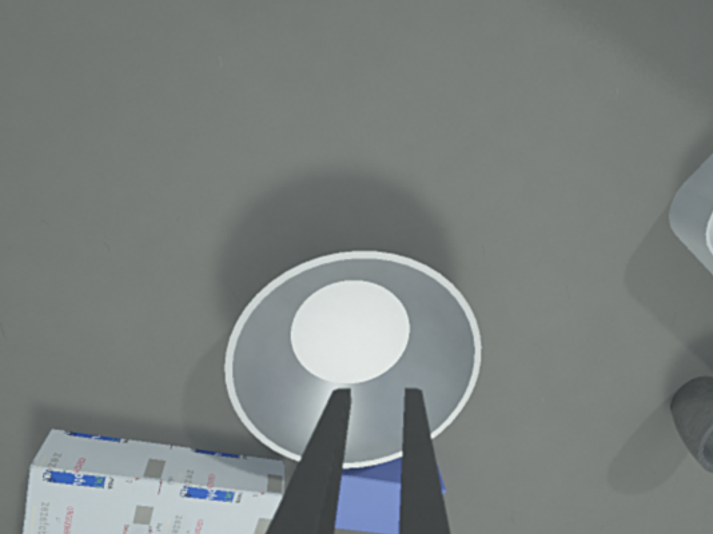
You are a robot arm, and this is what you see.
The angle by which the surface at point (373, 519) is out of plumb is 90 degrees.
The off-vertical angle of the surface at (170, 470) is 0 degrees.
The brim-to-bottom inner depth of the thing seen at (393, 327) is 3.4 centimetres.
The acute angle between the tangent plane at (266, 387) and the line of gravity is 38 degrees.
